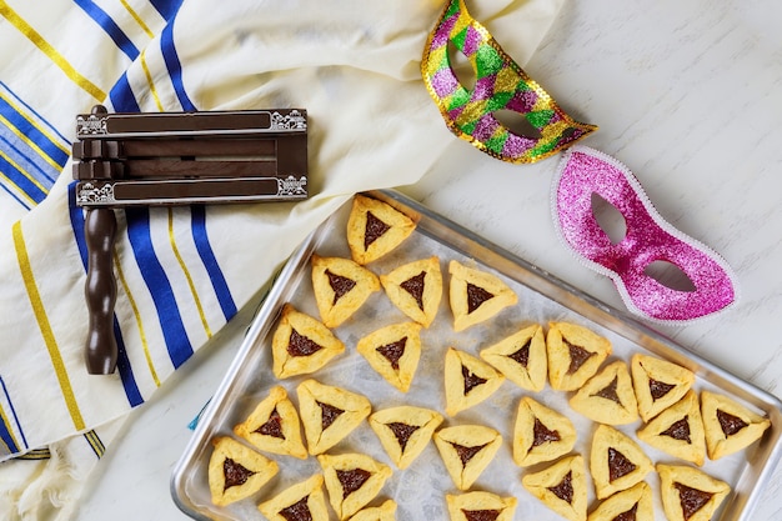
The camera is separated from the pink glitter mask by 100.0 centimetres.
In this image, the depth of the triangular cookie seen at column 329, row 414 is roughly 102.9 centimetres.
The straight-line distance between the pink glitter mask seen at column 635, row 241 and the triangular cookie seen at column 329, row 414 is 31.2 centimetres.
